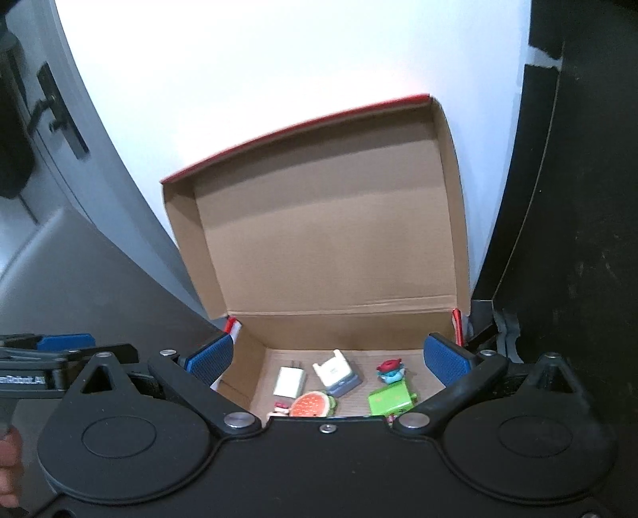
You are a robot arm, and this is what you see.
<question>How far from the camera would you say the spot at pixel (x=208, y=147) is?</question>
<answer>Maybe 13.3 inches.</answer>
<question>Find the distance between the spot at pixel (x=316, y=51) and the camera.</question>
<answer>9.1 inches, roughly.</answer>
<question>How far into the scene is the spot at pixel (x=544, y=329), counting from the camera?</question>
<answer>9.1 inches.</answer>
